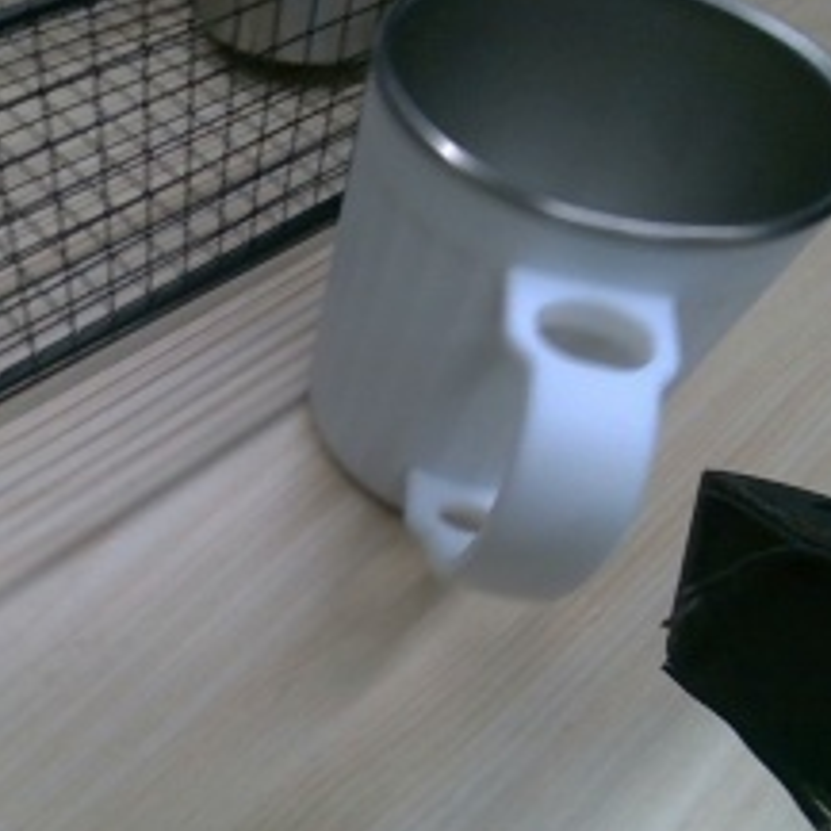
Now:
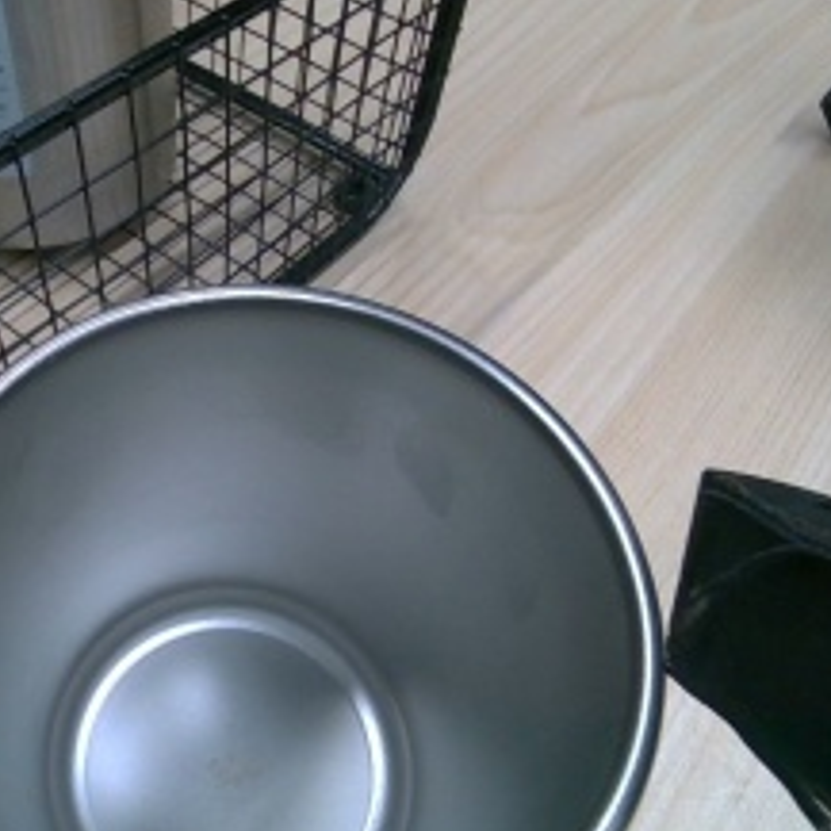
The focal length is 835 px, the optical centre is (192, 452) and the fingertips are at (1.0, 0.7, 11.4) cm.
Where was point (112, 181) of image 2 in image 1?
[365, 19]
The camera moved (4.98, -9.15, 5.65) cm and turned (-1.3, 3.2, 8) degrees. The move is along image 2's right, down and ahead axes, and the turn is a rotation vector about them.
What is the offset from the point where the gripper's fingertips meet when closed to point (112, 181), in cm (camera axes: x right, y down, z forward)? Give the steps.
Same point in image 1: (365, 19)
Lens distortion: small
Corrected for the turn = (365, 19) rotated by (1.3, -3.2, -8) degrees = (256, -19)
Parallax in y = -19 − 181 = -200 px
Pixels from centre = -19 − 452 = -471 px
Depth = (focal length × move down − pixels from centre × move ahead) ÷ parallax = (835 × (-9.15) − (-471) × 5.65) ÷ (-200) = (-7640.25 − (-2661.15)) ÷ (-200) = -4979.1 ÷ (-200) = 24.9 cm
Right of the camera = (x − centre x) × depth ÷ focal length = (112 − 192) × 24.9 ÷ 835 = -2.4 cm
Down from the camera = (y − centre y) × depth ÷ focal length = (181 − 452) × 24.9 ÷ 835 = -8.1 cm
Offset = (right, down, depth) − fingertips = (-2.4, -8.1, 24.9) − (1.0, 0.7, 11.4) = (-3.4, -8.8, 13.5) cm
Between the fingers? no
